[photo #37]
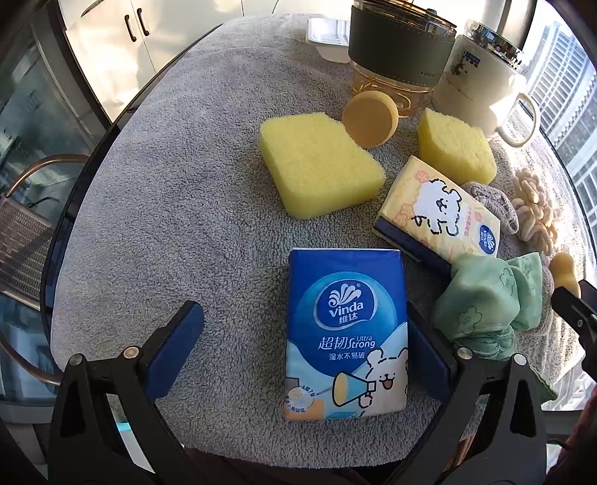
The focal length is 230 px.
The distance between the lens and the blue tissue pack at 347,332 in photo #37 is 0.080m.
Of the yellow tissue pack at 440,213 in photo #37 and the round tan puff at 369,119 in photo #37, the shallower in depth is the yellow tissue pack.
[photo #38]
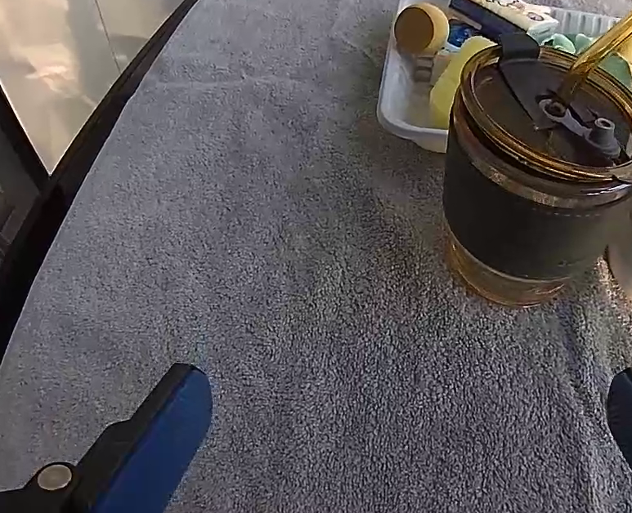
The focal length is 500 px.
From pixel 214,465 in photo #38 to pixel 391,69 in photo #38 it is 0.264m.
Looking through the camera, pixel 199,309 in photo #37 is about 0.103m away.
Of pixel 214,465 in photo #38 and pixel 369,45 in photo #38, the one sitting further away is pixel 369,45 in photo #38.
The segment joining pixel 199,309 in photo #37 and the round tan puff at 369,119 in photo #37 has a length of 0.151m.
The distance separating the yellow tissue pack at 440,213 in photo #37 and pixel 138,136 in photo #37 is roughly 0.259m.
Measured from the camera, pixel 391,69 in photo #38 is 0.322m away.
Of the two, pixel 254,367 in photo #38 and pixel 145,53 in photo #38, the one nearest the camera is pixel 254,367 in photo #38.
